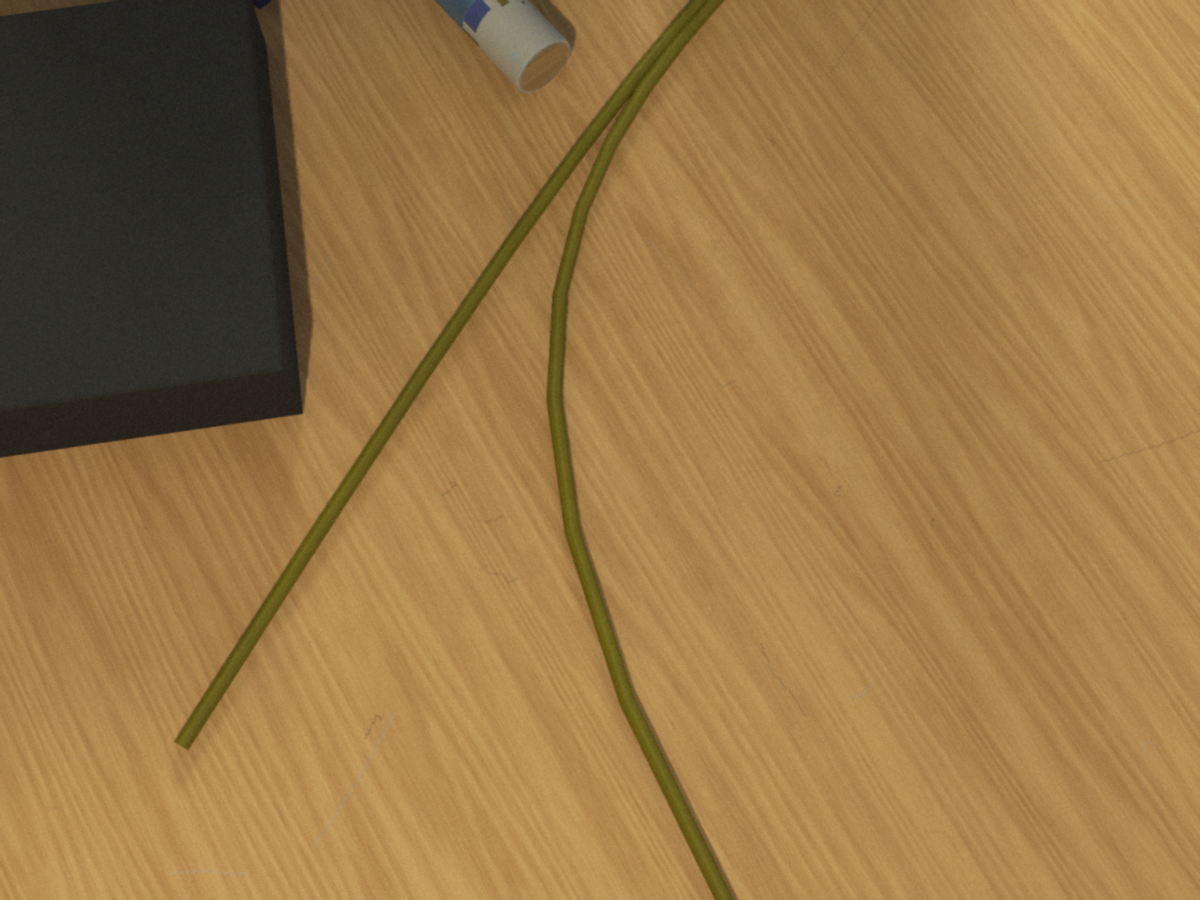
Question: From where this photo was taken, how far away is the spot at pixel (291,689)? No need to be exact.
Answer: 47 centimeters.

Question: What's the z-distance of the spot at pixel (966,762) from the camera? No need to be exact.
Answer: 46 centimeters.

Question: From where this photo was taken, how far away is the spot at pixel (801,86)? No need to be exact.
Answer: 54 centimeters.

